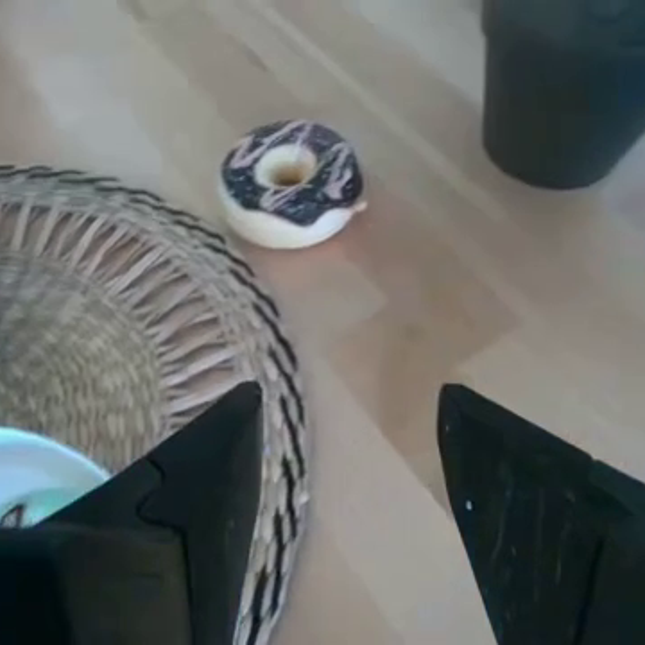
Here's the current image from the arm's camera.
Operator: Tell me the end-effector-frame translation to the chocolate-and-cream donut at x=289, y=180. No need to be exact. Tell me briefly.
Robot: Go 0.02 m to the left, 0.02 m up and 0.23 m forward.
